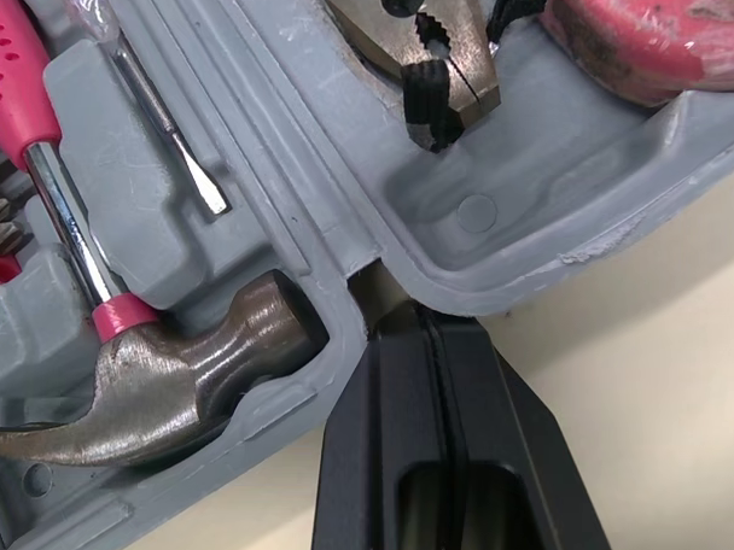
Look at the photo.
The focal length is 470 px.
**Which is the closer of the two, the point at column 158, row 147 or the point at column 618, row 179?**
The point at column 618, row 179.

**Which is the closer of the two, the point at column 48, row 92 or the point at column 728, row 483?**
The point at column 728, row 483.

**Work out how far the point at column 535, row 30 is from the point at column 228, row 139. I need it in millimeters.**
66 millimeters.

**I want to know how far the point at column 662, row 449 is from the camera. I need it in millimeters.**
90 millimeters.

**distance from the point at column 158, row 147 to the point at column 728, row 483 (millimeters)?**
132 millimeters.

